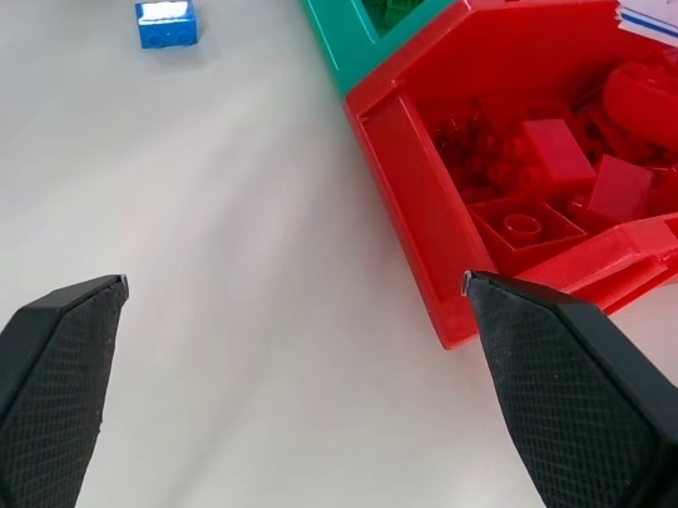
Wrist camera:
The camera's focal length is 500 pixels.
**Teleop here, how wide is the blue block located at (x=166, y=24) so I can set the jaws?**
1.3 inches

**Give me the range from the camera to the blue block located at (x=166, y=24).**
10.9 inches

